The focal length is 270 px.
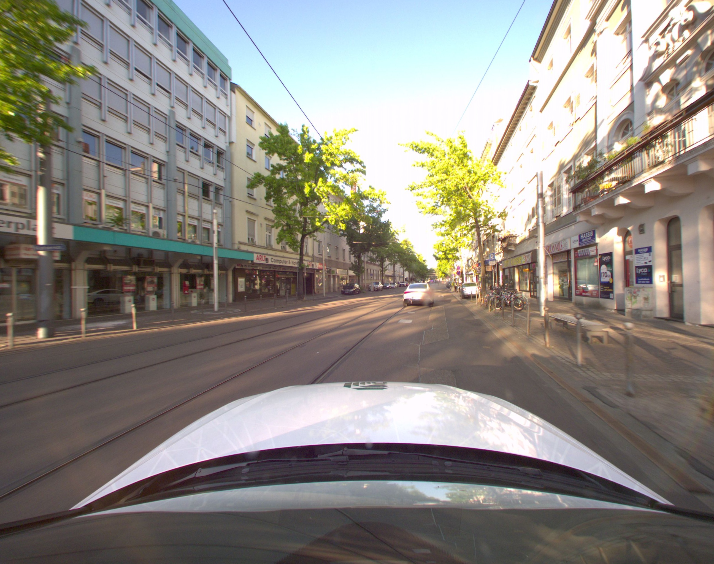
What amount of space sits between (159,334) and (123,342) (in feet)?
4.44

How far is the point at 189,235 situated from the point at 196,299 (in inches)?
178

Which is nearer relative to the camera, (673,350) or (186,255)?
(673,350)

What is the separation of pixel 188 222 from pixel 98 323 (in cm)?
964

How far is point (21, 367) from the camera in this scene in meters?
5.24

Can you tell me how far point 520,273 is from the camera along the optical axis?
23494 millimetres

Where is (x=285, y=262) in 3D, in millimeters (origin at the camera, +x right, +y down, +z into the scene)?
(-7325, -1675, 25686)

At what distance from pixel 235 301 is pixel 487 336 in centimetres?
1988

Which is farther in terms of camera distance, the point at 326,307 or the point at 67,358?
the point at 326,307

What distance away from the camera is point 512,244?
2511 cm

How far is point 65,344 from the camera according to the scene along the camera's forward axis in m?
7.37

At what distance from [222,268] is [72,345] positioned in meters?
14.6

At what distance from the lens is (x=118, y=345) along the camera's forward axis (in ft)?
23.2

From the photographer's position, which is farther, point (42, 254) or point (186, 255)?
point (186, 255)

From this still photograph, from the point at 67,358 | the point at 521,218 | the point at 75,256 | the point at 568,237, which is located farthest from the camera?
the point at 521,218

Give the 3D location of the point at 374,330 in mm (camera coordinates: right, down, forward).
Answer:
(385, 1549, 8302)

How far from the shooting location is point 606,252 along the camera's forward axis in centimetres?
1168

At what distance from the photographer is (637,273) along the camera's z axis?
991 centimetres

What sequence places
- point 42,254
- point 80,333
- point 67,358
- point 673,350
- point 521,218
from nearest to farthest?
point 673,350 → point 67,358 → point 80,333 → point 42,254 → point 521,218

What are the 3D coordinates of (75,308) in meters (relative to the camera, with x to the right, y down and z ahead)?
(-13.13, 1.26, 12.26)

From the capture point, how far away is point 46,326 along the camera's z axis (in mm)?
10159

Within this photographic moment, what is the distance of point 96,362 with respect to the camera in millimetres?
5466

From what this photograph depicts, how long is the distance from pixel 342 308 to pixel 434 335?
8863 millimetres
